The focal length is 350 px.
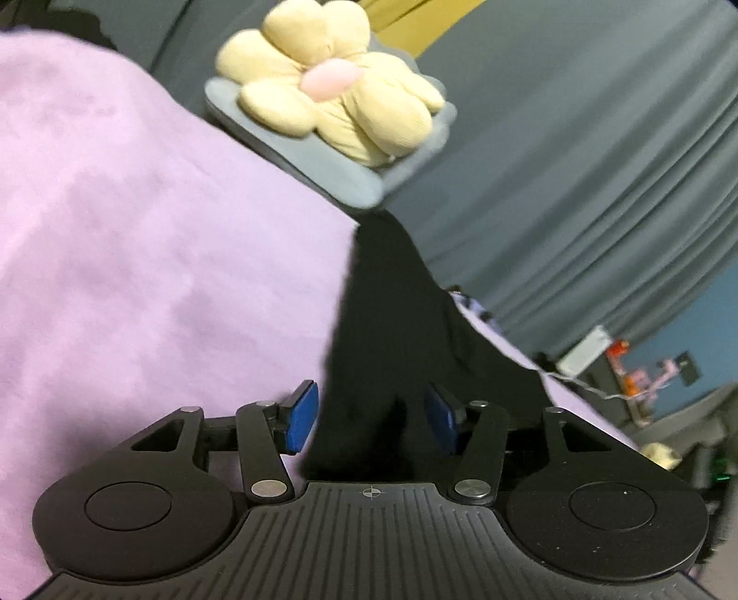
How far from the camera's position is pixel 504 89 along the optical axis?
0.791 m

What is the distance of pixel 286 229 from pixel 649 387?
1487 mm

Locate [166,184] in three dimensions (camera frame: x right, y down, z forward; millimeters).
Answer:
(-149, -89, 210)

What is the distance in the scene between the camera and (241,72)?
55.6cm

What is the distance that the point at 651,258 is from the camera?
40.39 inches

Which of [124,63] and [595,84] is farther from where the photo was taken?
[595,84]

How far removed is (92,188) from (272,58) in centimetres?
61.2

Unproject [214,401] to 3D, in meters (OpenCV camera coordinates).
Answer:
(-0.076, 0.047, 0.153)

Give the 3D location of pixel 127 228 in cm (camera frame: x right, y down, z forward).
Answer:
(-14.6, -4.6, 16.6)

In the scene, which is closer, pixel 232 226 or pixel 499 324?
pixel 232 226

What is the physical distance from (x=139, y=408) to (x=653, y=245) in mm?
1524

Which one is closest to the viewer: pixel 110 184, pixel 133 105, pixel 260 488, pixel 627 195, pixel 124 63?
pixel 260 488

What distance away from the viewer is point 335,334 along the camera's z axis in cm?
23.6

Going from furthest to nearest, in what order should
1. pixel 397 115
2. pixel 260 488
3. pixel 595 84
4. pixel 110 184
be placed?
pixel 595 84, pixel 397 115, pixel 110 184, pixel 260 488

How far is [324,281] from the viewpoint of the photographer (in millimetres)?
273

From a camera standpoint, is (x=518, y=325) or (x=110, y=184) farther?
(x=518, y=325)

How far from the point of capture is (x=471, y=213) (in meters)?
1.028

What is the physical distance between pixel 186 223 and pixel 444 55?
0.928 metres

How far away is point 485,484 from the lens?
0.062m

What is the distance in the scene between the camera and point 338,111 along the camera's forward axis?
0.636 metres

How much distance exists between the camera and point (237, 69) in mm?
552

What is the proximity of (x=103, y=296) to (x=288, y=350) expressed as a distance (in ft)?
0.376

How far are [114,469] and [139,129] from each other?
0.265 m
